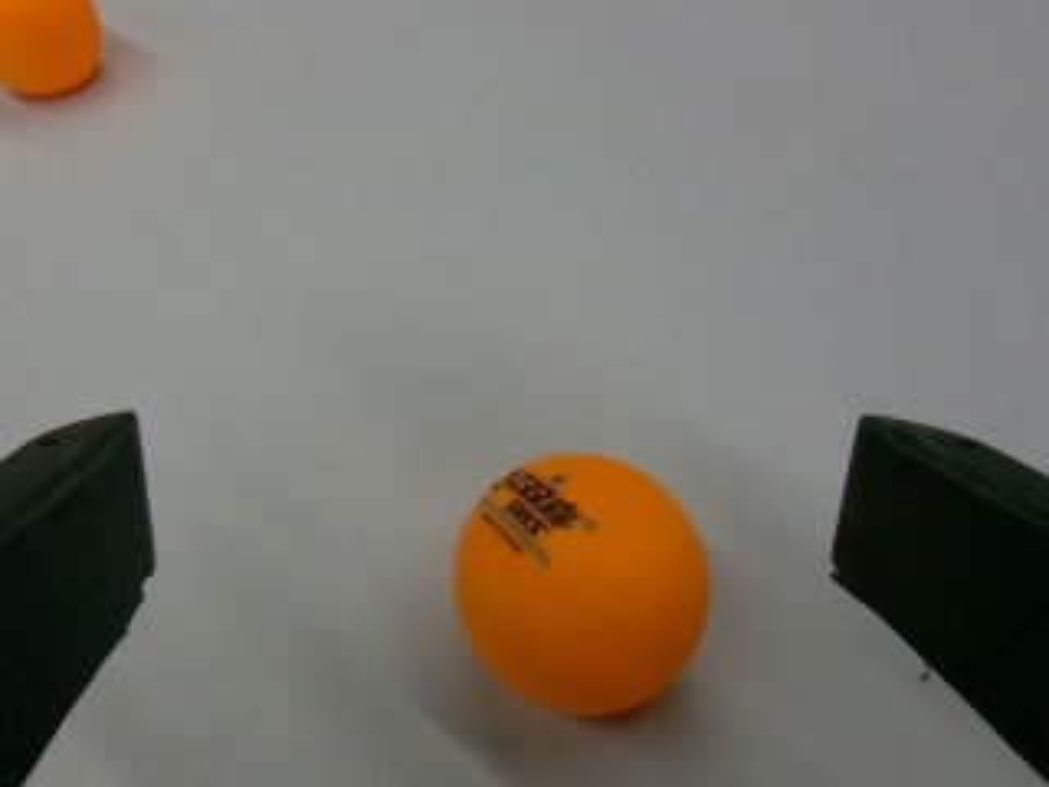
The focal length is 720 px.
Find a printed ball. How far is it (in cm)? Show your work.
Location: (581, 582)
Endpoints: (489, 491), (674, 676)
Span in the image = √((674 − 489)² + (676 − 491)²) = 262 px
True span ≈ 3.8 cm
Depth = focal length × true span / span in the image = 720 × 3.8 / 262 = 10.4 cm
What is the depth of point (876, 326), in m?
0.164
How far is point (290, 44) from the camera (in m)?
0.237
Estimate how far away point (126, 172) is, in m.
0.203
